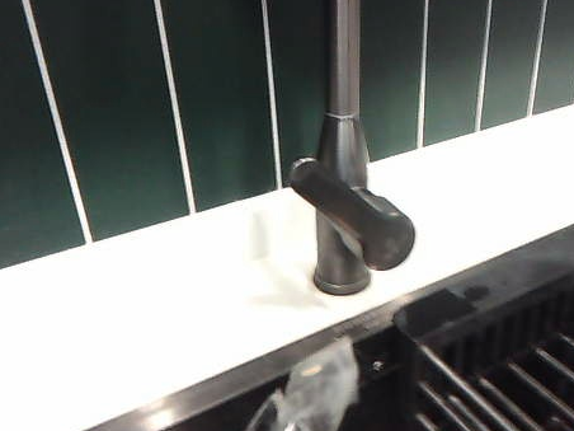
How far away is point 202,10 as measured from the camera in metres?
0.402

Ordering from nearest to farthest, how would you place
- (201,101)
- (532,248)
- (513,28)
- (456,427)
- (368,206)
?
(368,206) < (456,427) < (201,101) < (532,248) < (513,28)

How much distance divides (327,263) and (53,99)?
22.1cm

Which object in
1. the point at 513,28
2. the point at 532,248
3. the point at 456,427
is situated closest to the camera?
the point at 456,427

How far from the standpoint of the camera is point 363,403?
0.423m

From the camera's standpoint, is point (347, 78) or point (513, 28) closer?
point (347, 78)

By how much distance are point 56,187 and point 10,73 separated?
0.080 metres

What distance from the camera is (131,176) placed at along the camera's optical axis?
42.9 centimetres

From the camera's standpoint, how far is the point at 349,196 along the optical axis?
1.127 ft

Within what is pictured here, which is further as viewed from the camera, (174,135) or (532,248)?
(532,248)

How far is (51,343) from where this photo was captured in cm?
42.6

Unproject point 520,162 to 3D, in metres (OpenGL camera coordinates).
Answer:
(0.255, 0.058, -0.613)

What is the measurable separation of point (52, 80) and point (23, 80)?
1.6 centimetres

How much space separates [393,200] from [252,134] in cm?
16.4

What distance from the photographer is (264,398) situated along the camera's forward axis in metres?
0.375

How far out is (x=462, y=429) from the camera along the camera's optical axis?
1.251 ft

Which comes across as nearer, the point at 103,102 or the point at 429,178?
the point at 103,102

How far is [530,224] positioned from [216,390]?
1.083 ft

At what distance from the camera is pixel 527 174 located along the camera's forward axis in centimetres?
61.5

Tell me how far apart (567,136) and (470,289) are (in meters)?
0.305

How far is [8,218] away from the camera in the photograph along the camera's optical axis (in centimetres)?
40.1

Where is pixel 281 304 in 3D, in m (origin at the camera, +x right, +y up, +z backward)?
(-0.004, -0.069, -0.448)

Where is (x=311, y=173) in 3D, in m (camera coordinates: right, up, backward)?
(0.014, 0.024, -0.325)
